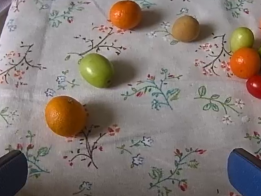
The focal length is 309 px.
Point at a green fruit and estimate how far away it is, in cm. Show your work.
Position in the image: (96, 70)
Edges: (83, 56), (110, 83)
Apparent span = sqrt((110 - 83)^2 + (83 - 56)^2) = 38 px
Actual span ≈ 3.5 cm
Depth = focal length * actual span / apparent span = 309 * 3.5 / 38 = 28.5 cm
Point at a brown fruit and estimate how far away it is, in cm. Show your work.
Position in the image: (186, 28)
Edges: (171, 26), (200, 31)
Apparent span = sqrt((200 - 171)^2 + (31 - 26)^2) = 29 px
Actual span ≈ 2.9 cm
Depth = focal length * actual span / apparent span = 309 * 2.9 / 29 = 30.9 cm
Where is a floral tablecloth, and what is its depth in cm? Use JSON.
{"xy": [169, 123], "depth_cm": 26.0}
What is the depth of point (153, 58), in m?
0.305
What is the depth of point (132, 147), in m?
0.250
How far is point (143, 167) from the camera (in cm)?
23.9
